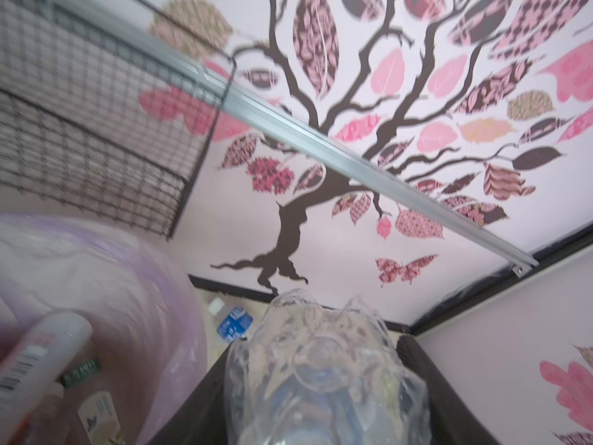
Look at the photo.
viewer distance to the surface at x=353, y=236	22.8 inches
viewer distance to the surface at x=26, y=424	12.4 inches
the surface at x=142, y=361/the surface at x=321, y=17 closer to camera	the surface at x=321, y=17
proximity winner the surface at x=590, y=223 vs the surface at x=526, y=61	the surface at x=526, y=61
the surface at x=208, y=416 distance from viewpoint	2.7 inches
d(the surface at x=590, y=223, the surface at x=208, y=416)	34.5 inches
